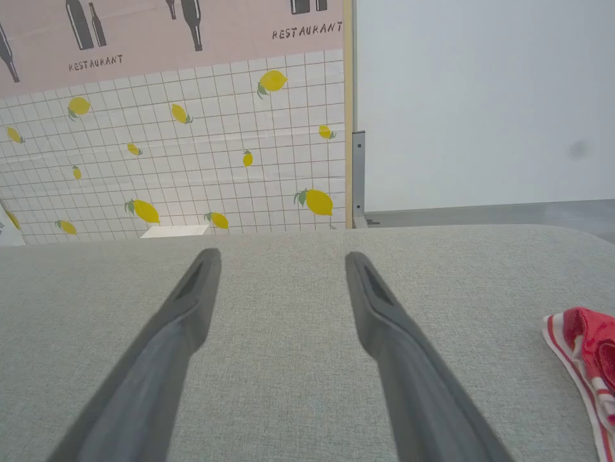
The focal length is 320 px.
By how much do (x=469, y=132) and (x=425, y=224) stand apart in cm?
34.2

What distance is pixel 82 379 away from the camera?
0.26 metres

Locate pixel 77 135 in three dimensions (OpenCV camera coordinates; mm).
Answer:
(-728, -306, 923)

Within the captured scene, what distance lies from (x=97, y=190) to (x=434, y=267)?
3.575 feet

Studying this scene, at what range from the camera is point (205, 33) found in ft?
2.61

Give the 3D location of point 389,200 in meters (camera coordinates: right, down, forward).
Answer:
(0.295, -0.111, 1.193)

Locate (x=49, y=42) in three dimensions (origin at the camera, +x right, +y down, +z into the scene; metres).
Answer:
(-0.725, -0.536, 0.794)

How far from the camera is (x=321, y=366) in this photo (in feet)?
0.87

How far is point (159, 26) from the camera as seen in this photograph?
2.579 ft

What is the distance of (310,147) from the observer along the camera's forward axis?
930 millimetres

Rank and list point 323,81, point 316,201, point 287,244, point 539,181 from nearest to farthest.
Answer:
1. point 287,244
2. point 323,81
3. point 316,201
4. point 539,181

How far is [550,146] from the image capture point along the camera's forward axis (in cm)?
108.8

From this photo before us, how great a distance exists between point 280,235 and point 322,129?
513mm

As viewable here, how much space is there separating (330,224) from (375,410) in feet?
2.63

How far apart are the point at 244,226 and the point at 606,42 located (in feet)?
3.91

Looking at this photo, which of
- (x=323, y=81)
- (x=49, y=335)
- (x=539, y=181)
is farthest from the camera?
(x=539, y=181)

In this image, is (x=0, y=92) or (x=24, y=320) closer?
(x=24, y=320)

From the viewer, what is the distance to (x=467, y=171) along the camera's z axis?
1.14 m

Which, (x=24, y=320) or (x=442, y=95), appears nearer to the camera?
(x=24, y=320)

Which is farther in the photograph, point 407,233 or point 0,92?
point 0,92

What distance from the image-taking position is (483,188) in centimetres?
116.1

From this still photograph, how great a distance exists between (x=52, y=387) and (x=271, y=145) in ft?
2.59

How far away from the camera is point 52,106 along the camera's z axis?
88.1 cm
